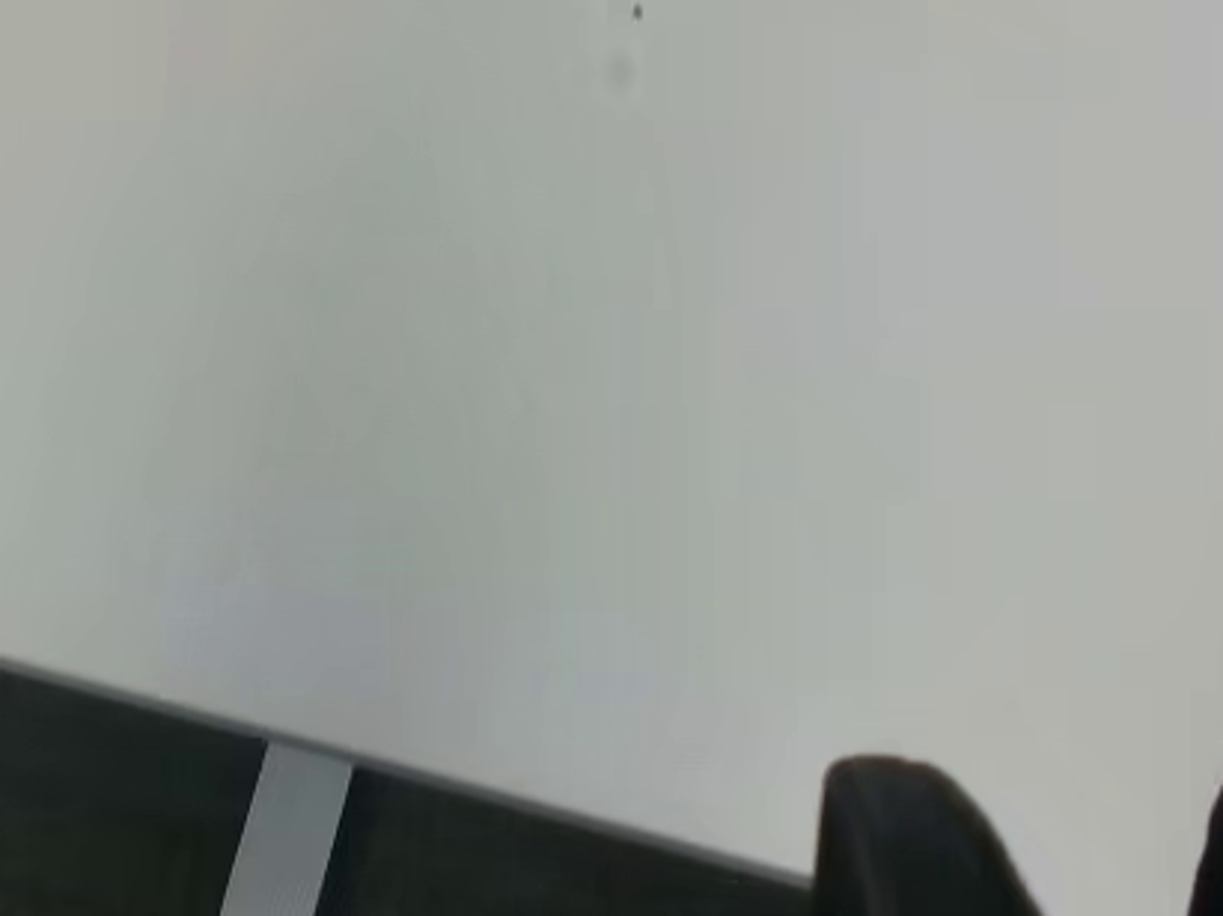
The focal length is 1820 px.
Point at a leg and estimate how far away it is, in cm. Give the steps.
Location: (293, 816)
Opposite edges: (241, 844), (324, 866)
Apparent size = sqrt((324 - 241)^2 + (866 - 844)^2) = 86 px
Real size ≈ 6.5 cm
Distance from the camera = focal length * real size / apparent size = 1820 * 6.5 / 86 = 137.6 cm
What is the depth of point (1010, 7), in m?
0.542
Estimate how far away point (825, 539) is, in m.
0.491
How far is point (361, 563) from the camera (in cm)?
49.2
